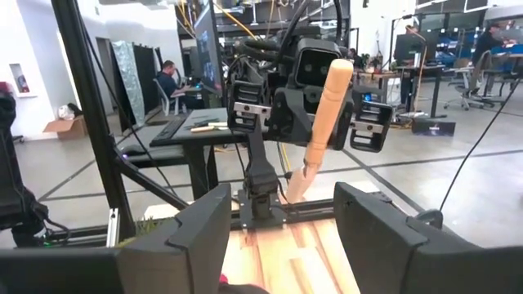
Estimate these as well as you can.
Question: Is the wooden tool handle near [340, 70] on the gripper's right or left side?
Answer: right

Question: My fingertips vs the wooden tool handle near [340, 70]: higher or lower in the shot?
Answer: lower

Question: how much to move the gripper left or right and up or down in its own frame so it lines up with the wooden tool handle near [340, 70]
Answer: right 1.9 inches, up 1.6 inches

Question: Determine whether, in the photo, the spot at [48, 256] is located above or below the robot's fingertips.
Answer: below

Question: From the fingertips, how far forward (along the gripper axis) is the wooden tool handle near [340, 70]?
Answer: about 4.0 inches

